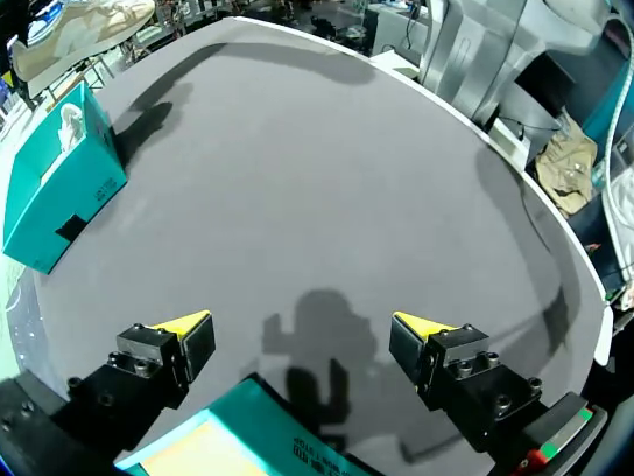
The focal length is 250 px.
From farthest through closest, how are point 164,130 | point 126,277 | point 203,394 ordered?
point 164,130 → point 126,277 → point 203,394

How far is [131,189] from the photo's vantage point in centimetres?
35.1

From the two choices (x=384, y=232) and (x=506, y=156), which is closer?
(x=384, y=232)

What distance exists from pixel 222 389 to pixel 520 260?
1.659 ft

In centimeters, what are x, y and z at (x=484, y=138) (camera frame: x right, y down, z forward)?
(38.0, -22.1, 43.1)

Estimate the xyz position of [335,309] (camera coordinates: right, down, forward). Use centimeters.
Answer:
(2.2, 8.9, 29.7)

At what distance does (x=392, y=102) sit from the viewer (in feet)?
1.469

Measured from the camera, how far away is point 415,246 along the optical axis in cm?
33.0

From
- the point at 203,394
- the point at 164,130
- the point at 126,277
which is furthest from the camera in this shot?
the point at 164,130

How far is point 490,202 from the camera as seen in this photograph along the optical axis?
1.200 feet

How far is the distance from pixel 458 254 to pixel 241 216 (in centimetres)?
32.4

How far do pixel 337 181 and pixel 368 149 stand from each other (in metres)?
0.088

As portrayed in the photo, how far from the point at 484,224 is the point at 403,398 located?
0.983 feet

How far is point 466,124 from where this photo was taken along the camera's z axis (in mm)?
444

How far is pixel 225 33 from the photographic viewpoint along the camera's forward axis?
598 mm

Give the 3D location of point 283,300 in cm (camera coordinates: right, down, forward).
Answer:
(-4.1, 7.8, 29.9)

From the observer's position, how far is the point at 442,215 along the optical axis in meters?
0.350

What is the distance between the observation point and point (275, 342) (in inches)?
11.00

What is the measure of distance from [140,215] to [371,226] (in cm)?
36.9

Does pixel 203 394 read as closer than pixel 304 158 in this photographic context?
Yes

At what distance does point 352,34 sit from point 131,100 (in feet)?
6.907

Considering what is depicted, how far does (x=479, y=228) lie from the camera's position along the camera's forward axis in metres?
0.345

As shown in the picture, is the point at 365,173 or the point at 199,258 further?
the point at 365,173
